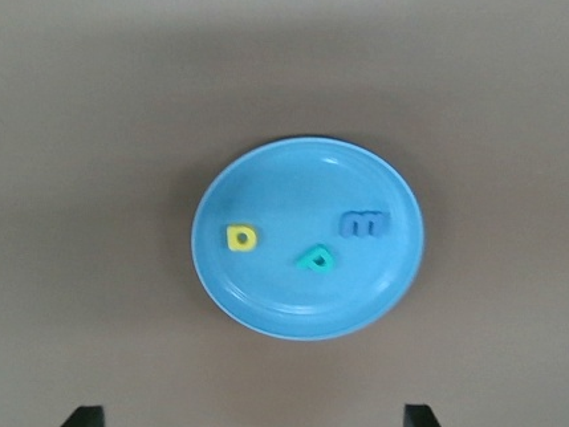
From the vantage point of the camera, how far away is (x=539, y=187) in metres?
0.45

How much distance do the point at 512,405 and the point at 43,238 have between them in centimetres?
51.6

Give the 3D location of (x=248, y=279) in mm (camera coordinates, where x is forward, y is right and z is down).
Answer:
(470, -33, 60)

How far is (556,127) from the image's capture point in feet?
1.40

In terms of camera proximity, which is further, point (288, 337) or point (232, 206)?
point (288, 337)

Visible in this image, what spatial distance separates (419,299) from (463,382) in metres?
0.13

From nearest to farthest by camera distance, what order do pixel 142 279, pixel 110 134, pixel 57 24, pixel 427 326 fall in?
pixel 57 24
pixel 110 134
pixel 142 279
pixel 427 326

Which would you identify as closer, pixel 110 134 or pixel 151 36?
pixel 151 36

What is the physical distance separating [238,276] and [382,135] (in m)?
0.18

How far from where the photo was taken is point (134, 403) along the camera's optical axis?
1.766 ft

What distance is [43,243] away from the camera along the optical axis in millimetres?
455

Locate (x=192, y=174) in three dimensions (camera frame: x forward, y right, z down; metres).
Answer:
(0.433, -0.077, -0.033)

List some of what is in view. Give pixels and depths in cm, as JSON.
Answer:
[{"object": "blue plate", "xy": [297, 297], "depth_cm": 48.3}]

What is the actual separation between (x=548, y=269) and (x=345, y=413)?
25.8cm

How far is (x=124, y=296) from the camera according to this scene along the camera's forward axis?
0.48m

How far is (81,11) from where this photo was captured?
37.5 cm

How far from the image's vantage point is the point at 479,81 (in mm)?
408

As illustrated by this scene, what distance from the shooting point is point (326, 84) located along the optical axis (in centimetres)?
40.4
